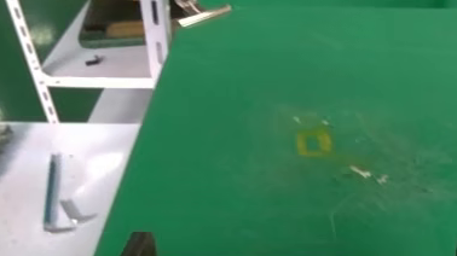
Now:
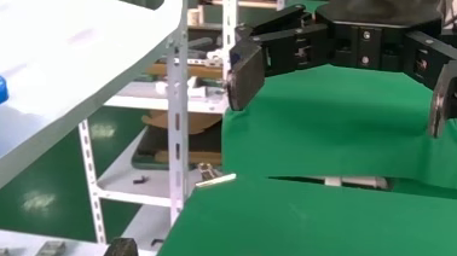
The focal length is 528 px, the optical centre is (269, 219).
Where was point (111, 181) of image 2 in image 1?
[59, 66]
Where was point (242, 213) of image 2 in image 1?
[252, 50]
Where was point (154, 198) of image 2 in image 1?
[117, 80]
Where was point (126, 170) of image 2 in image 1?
[74, 51]
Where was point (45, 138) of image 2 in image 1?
out of view
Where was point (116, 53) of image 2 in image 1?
out of view
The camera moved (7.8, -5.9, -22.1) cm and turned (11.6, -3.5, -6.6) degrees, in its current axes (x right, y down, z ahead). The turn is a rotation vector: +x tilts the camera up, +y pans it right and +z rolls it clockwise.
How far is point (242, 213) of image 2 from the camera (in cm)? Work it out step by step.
In image 1: (252, 50)
Lens distortion: small
With the camera's turn undone = (252, 50) rotated by (-11.6, 3.5, 6.6) degrees = (297, 163)
Shift in x = 297 - 242 = 55 px
Pixels from centre = 297 - 269 = 28 px
Depth = (focal length * move right - pixels from centre * move ahead) / shift = (528 * 7.8 - 28 * (-22.1)) / 55 = (4118.4 - (-618.8)) / 55 = 4737.2 / 55 = 86.1 cm
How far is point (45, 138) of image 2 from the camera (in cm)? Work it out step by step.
In image 1: out of view, so can't triangulate
Depth: about 44.0 cm
